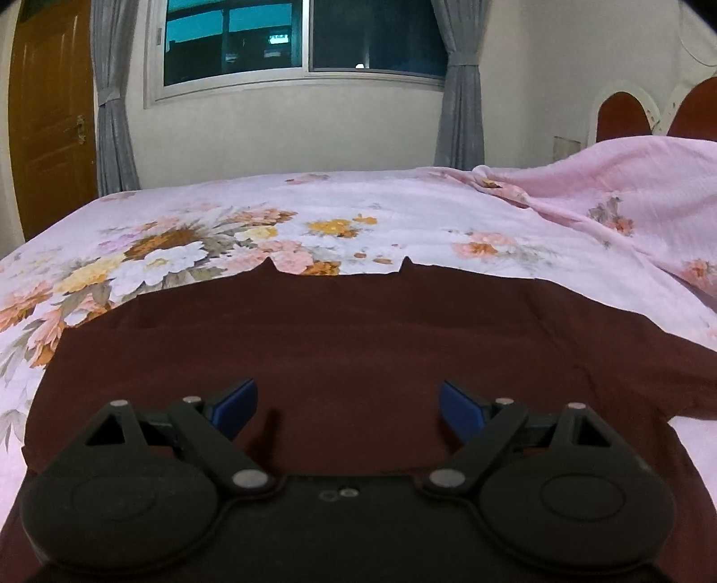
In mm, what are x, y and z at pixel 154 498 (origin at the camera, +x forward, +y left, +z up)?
(47, 37, -36)

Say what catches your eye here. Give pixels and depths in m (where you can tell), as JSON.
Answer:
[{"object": "red-brown headboard", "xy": [623, 114]}, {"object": "wooden door", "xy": [49, 112]}, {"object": "bed sheet", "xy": [403, 211], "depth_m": 0.535}, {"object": "rumpled pink blanket", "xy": [627, 180]}, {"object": "window", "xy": [304, 40]}, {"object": "dark maroon garment", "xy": [359, 341], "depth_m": 0.224}]

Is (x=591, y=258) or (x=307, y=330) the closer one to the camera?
(x=307, y=330)

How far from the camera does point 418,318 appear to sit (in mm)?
248

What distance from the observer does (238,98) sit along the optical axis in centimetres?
137.1

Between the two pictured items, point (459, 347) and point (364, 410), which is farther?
point (459, 347)

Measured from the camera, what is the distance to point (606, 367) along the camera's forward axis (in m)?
0.19

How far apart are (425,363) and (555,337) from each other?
0.377 ft

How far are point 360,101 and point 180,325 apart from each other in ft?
5.33

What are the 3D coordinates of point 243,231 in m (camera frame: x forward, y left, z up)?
(0.450, 0.154, 0.105)

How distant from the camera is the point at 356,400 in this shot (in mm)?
178

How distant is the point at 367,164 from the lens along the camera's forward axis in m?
1.62

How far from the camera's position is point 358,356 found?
0.690 feet

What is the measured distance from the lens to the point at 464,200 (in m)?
0.61

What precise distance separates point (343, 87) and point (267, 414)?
1707 mm

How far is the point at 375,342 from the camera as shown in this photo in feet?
0.73

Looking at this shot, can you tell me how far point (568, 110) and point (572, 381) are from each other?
158.9cm

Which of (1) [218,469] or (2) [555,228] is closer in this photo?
(1) [218,469]
